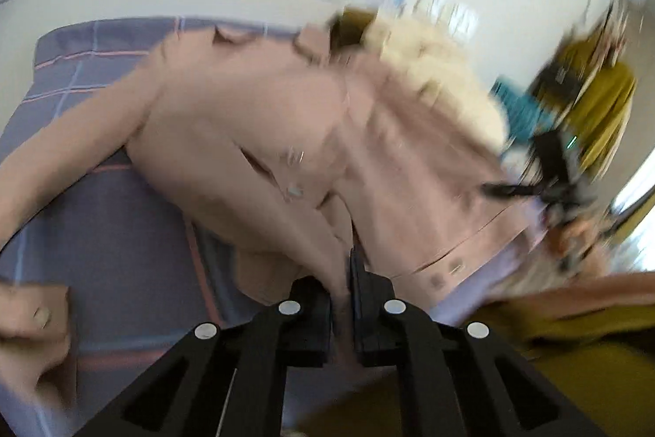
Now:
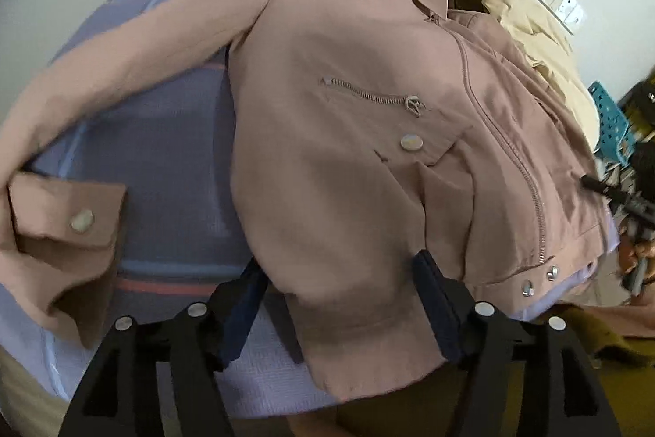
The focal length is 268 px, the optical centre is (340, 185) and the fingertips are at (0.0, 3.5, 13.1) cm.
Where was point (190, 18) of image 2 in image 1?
[92, 119]
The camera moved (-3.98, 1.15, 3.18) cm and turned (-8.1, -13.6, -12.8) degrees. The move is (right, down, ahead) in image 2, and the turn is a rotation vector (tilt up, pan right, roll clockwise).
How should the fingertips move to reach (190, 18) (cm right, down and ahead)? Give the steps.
Match in image 1: (92, 119)
Lens distortion: too large to triangulate
Estimated depth ≈ 13.7 cm
Right of the camera ≈ -10.4 cm
Down from the camera ≈ -11.6 cm
Offset = (right, down, depth) - fingertips = (-10.4, -11.6, 13.7) - (0.0, 3.5, 13.1) = (-10.4, -15.1, 0.6) cm
Between the fingers? no
